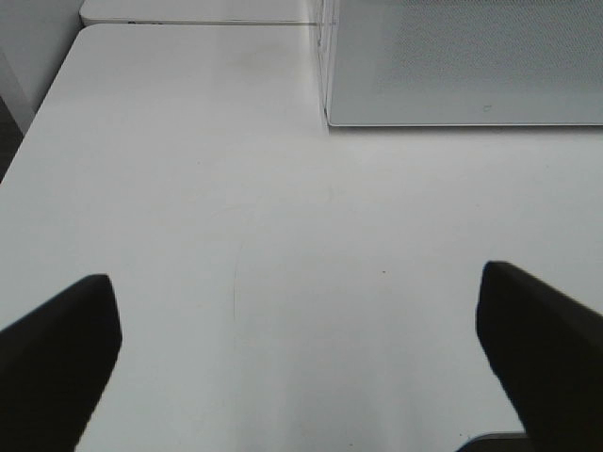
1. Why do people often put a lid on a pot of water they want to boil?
The lid keeps heat in, so the water boils sooner.
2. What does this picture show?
It shows a mostly empty white surface seen from above, with dark gripper fingers at the lower left and right and a grey panel at the upper right.
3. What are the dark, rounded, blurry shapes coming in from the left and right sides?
The gripper's fingers
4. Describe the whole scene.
A plain, pale surface fills most of the view, with nothing lying in the middle of it. A grey panel with a pale edge stands at the upper right. Two dark, blurry gripper fingers reach in from the lower corners.
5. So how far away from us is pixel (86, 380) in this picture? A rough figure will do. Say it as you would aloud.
ten centimetres
